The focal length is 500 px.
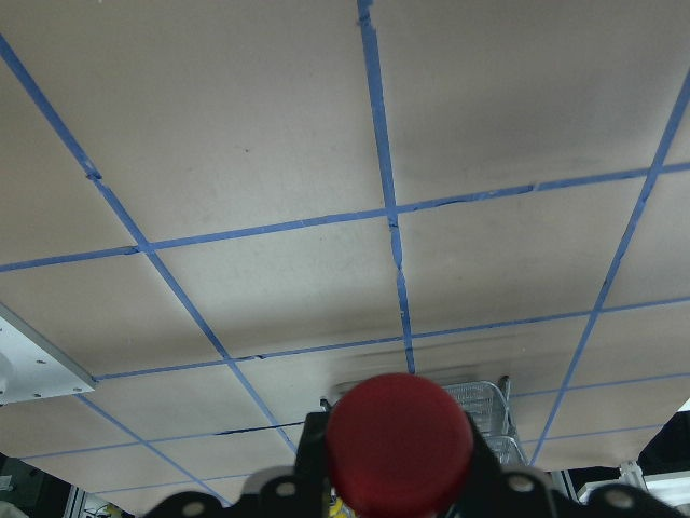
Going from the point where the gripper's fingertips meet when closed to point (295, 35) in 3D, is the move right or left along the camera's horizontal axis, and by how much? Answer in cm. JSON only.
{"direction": "left", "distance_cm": 4.7}

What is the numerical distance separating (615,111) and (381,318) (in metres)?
0.335

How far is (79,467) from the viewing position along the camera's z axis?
0.950 m

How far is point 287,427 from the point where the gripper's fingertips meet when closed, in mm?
747

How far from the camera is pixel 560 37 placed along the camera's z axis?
347mm

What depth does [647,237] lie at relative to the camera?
0.524 m

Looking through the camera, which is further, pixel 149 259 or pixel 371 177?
pixel 149 259

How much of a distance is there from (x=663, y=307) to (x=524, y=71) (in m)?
0.430

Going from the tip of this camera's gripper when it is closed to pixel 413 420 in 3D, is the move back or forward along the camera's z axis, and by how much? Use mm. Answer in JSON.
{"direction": "back", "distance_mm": 34}

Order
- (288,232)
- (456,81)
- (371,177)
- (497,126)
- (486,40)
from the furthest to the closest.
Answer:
(288,232), (371,177), (497,126), (456,81), (486,40)

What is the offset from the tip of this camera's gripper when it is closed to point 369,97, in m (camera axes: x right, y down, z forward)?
(0.003, -0.180, 0.214)

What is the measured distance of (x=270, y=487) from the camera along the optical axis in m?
0.112

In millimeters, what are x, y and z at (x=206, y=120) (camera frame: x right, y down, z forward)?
(-108, -107, 382)

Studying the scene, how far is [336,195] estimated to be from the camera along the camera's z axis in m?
0.450

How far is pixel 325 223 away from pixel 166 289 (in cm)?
19.7

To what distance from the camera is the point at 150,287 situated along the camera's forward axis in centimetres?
53.6

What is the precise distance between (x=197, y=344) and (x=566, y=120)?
48.5cm

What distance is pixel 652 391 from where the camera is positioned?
0.842m

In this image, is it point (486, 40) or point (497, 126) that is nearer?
point (486, 40)

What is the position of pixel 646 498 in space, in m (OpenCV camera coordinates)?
(0.062, 0.049, 0.103)

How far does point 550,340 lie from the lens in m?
0.682

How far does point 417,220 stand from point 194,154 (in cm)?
21.2

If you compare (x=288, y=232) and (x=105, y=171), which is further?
(x=288, y=232)

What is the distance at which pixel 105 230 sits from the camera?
0.465m

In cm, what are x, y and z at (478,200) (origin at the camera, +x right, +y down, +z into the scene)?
(12.1, -5.7, 46.6)

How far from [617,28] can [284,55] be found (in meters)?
0.231

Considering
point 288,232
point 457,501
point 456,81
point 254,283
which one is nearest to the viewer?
point 457,501
